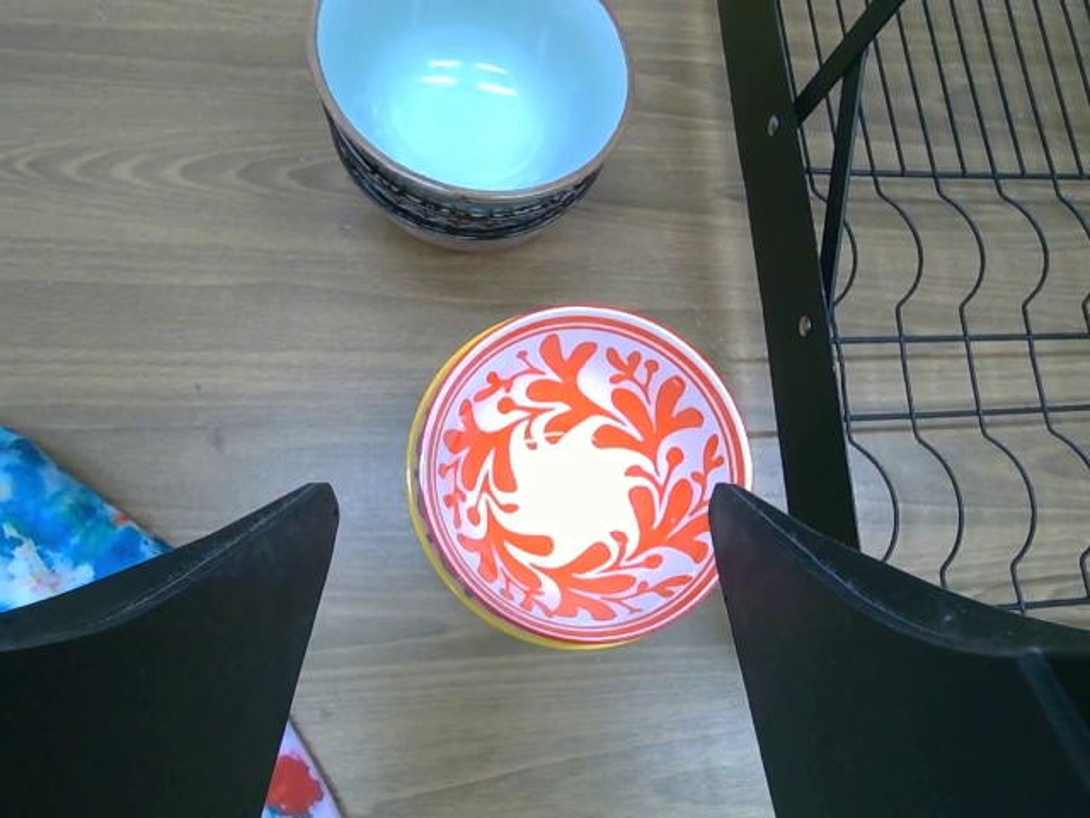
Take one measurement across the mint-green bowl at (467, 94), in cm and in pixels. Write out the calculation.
Physical size ≈ 10.7 cm
Opposite edges: (329, 124), (622, 124)
Apparent size = 622 - 329 = 293 px
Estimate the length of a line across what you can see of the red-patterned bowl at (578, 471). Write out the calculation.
Physical size ≈ 11.7 cm
Opposite edges: (518, 635), (631, 314)
Apparent size = √((631 - 518)² + (635 - 314)²) = 340 px
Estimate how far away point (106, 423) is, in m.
0.285
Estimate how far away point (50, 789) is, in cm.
6.8
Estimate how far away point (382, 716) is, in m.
0.274
